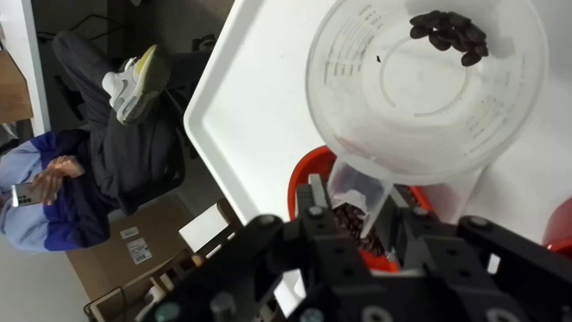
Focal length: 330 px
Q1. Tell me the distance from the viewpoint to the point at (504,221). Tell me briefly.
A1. 0.289 metres or so.

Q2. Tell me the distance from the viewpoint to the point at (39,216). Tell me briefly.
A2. 1.586 metres or so.

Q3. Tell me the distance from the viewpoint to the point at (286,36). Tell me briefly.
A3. 0.384 metres or so.

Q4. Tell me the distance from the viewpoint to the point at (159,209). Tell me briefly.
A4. 2.565 metres or so.

